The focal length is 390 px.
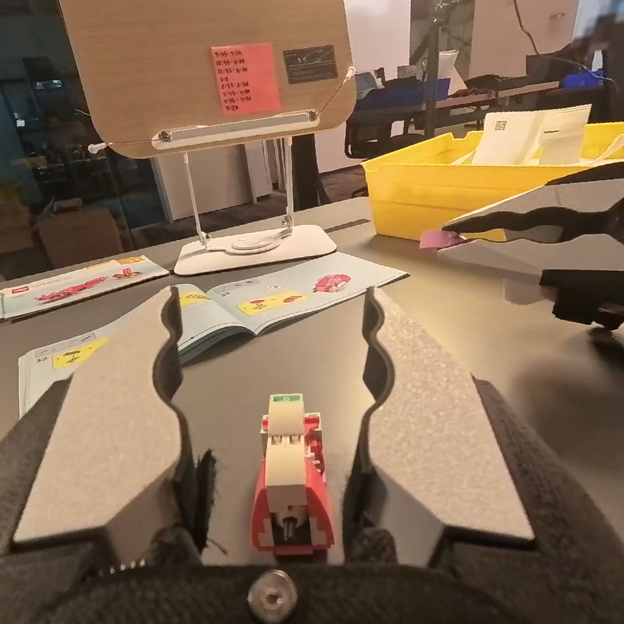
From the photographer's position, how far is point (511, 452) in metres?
0.077

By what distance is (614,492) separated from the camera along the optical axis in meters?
0.196

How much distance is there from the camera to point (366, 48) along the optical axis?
5.156m

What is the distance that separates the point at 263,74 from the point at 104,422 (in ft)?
1.791

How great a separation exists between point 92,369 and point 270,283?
0.371 metres

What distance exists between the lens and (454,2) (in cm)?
82.9

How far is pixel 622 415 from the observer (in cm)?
24.1

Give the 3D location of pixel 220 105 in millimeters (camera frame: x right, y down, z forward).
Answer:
(-121, -259, 498)

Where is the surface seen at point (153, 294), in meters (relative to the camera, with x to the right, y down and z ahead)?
(-0.199, -0.021, 0.467)

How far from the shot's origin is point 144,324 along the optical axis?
0.105 metres

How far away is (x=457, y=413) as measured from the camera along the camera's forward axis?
8.5 centimetres

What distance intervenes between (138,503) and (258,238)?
22.86 inches

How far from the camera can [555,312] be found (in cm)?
26.9

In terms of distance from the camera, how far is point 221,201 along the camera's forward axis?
4.291 metres

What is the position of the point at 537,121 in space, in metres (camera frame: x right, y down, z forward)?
(0.260, -0.224, 0.503)
